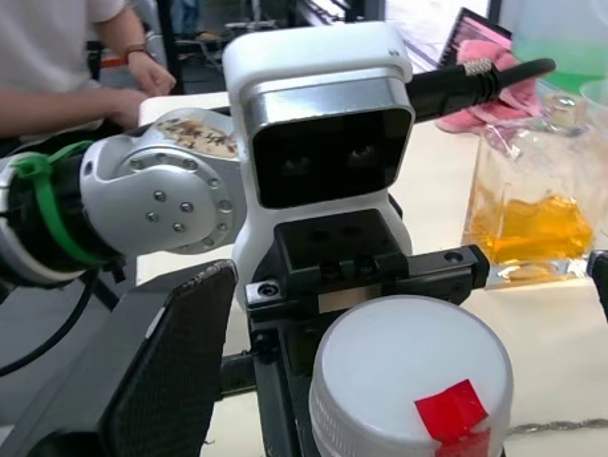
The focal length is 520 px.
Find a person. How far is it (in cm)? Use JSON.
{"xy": [19, 28], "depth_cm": 86.8}
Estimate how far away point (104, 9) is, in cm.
101.9
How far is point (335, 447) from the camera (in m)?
0.10
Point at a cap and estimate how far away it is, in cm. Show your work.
Position in the image: (410, 379)
Edge pixels: (310, 388), (508, 418)
Size in the image = √((508 - 310)² + (418 - 388)²) = 200 px
Actual size ≈ 3.9 cm
Depth = focal length · actual size / size in the image = 520 · 3.9 / 200 = 10.1 cm
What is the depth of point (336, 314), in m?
0.15
